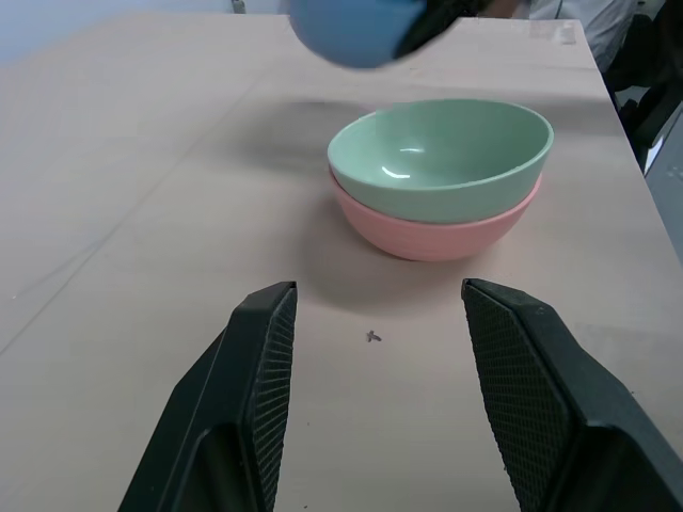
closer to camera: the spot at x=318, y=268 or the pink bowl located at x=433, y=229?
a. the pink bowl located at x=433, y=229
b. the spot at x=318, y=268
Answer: a. the pink bowl located at x=433, y=229
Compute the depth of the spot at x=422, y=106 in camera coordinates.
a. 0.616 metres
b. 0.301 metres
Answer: b. 0.301 metres
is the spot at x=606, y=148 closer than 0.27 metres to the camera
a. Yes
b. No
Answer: b. No
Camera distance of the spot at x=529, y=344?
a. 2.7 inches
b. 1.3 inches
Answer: a. 2.7 inches
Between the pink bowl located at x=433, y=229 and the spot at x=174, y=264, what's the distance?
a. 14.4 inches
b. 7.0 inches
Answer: b. 7.0 inches
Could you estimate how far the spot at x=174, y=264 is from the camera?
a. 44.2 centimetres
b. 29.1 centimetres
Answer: b. 29.1 centimetres
